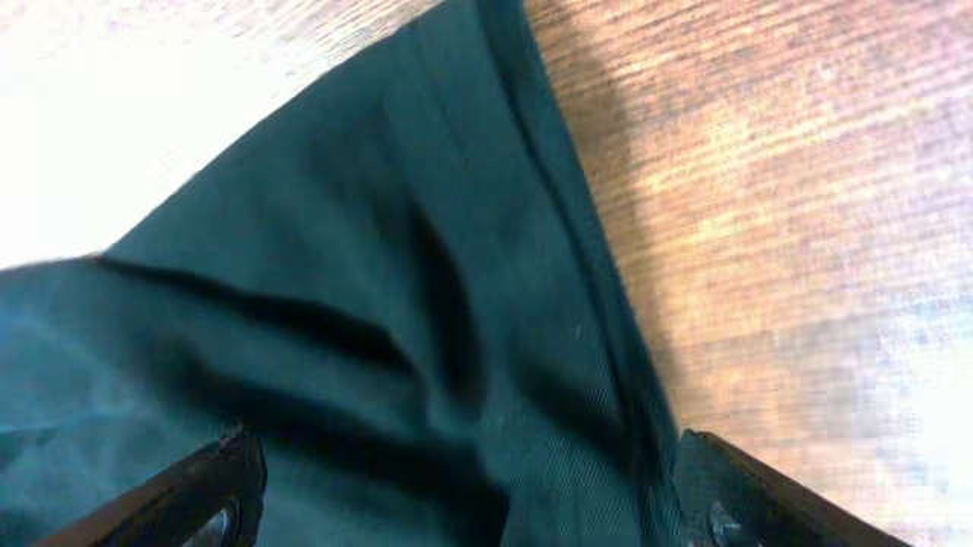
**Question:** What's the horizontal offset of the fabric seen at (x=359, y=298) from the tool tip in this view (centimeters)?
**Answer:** Looks like 3.4 cm to the left.

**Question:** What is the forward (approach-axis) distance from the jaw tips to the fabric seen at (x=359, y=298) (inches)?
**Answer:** 2.0 in in the pointing direction.

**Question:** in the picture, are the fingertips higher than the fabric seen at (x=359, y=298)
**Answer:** No.

